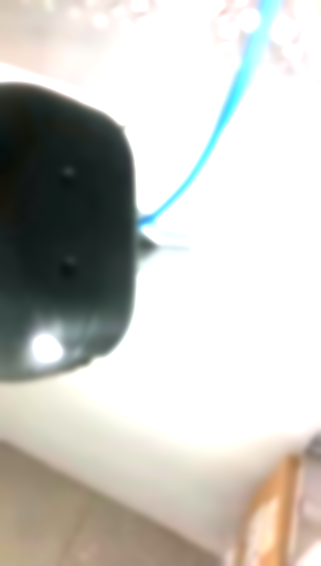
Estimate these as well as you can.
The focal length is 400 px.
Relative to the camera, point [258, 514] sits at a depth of 138.3 cm.
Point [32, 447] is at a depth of 205.1 cm.
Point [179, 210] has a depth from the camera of 105.9 cm.
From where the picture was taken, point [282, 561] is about 106.0 cm away.
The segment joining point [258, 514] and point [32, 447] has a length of 120.0 cm.
